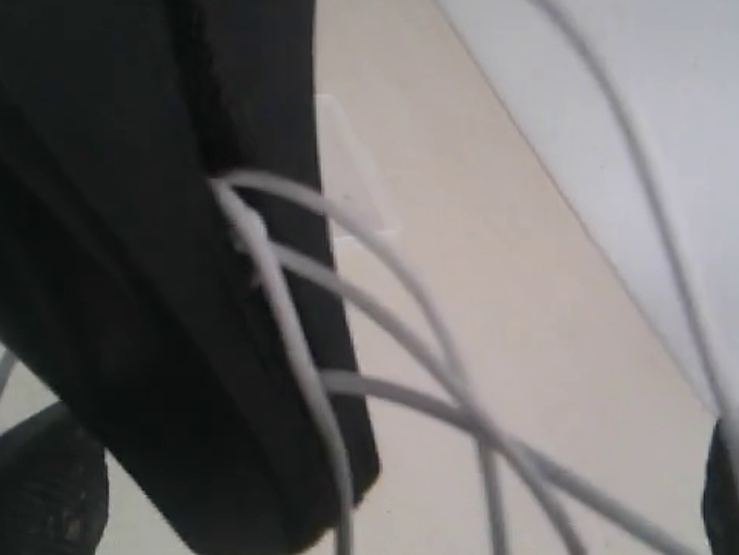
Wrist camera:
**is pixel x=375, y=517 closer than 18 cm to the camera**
No.

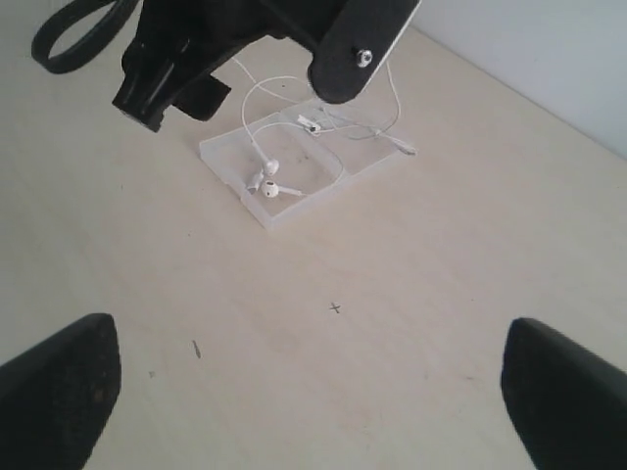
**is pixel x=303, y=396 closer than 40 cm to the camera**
Yes.

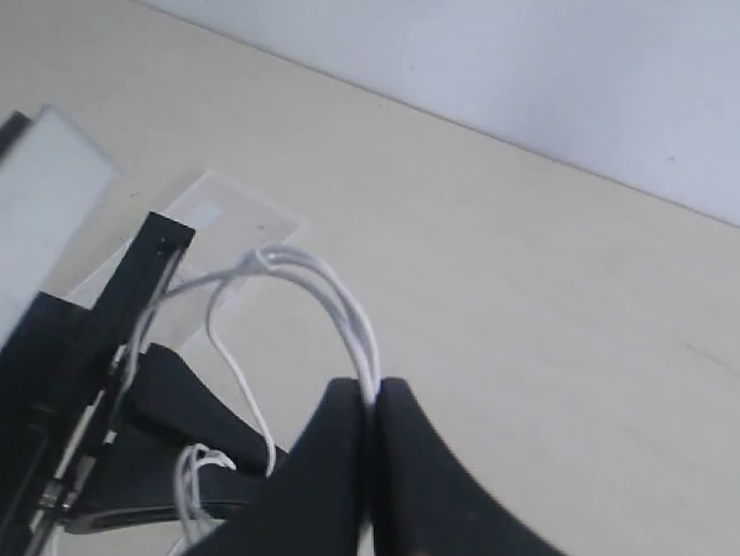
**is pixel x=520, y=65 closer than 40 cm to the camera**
No.

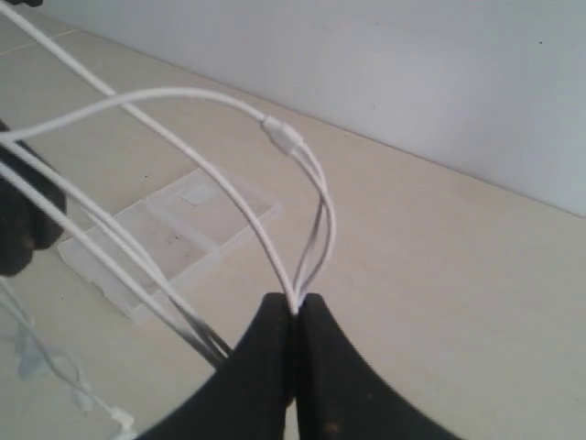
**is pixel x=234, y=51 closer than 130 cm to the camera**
Yes.

